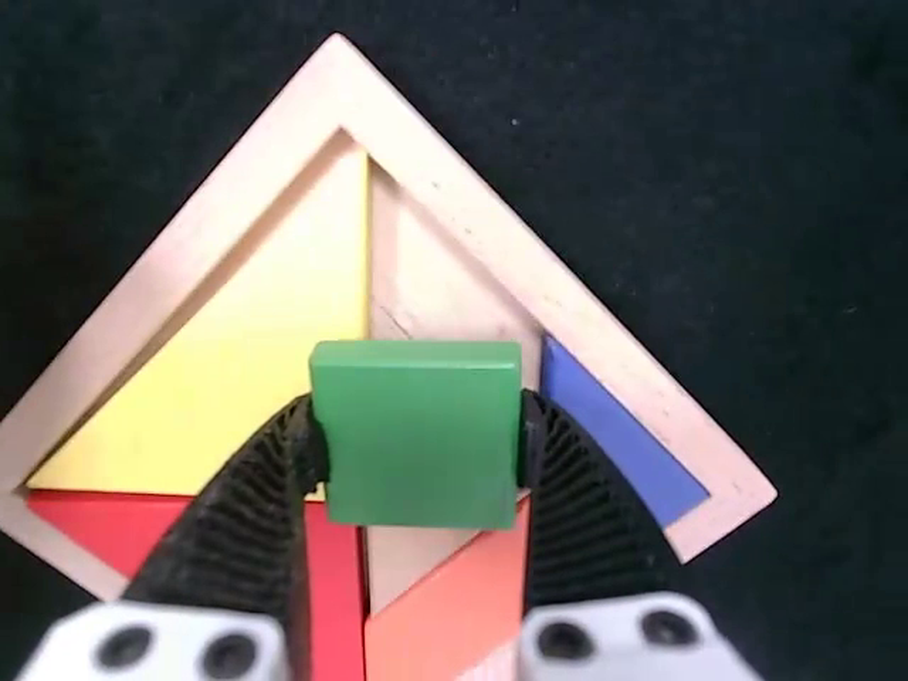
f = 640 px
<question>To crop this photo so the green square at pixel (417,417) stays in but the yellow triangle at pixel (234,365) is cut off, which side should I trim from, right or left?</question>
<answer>left</answer>
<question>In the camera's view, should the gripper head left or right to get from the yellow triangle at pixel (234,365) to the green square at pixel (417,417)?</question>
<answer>right</answer>
